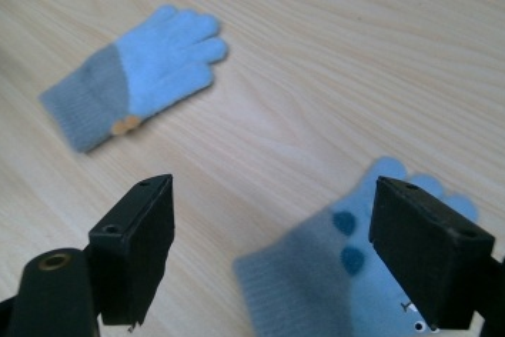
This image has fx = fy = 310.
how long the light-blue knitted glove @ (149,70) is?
Along its longest axis, the light-blue knitted glove @ (149,70) measures 5.3 inches.
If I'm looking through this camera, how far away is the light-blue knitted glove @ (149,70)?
The range from the camera to the light-blue knitted glove @ (149,70) is 8.6 inches.
